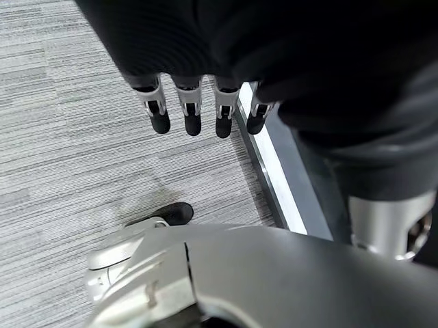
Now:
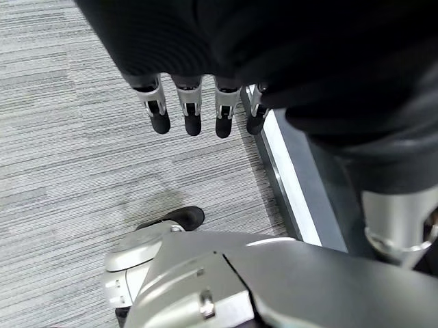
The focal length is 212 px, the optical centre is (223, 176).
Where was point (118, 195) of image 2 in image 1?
[105, 193]
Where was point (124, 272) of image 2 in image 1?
[107, 269]
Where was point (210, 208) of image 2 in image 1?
[199, 203]
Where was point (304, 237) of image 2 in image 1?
[291, 229]
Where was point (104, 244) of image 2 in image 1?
[92, 244]
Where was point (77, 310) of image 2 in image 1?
[67, 311]
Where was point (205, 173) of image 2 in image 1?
[193, 168]
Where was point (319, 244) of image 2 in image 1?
[305, 233]
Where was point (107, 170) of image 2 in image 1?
[91, 169]
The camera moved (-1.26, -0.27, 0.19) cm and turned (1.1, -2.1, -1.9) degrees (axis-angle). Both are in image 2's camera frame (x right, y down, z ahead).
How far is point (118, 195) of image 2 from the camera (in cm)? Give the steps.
Same point in image 1: (105, 193)
Lens distortion: small
Corrected for the turn = (105, 193) rotated by (-1.1, 2.1, 1.9) degrees = (114, 193)
Parallax in x = 114 − 118 = -4 px, too small to triangulate
Depth by eye ≈ 56.4 cm
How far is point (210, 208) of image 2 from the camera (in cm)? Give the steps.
Same point in image 1: (199, 203)
Lens distortion: small
Corrected for the turn = (199, 203) rotated by (-1.1, 2.1, 1.9) degrees = (206, 206)
Parallax in x = 206 − 210 = -4 px, too small to triangulate
Depth by eye ≈ 61.5 cm
